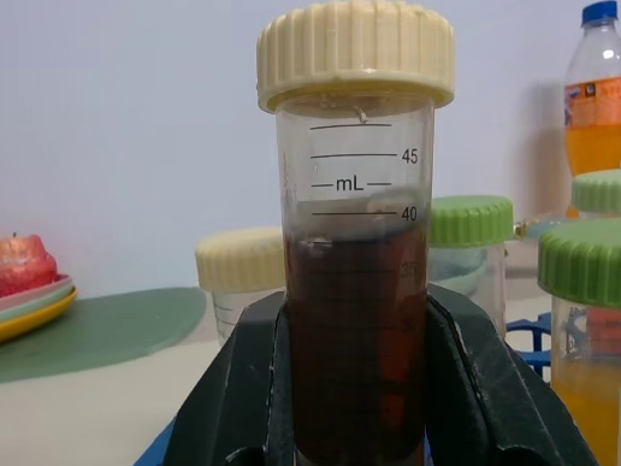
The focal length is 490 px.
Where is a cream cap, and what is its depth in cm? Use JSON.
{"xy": [358, 40], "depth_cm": 6.7}
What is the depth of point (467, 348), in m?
0.069
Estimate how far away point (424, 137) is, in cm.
7.8
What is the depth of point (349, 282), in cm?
7.6
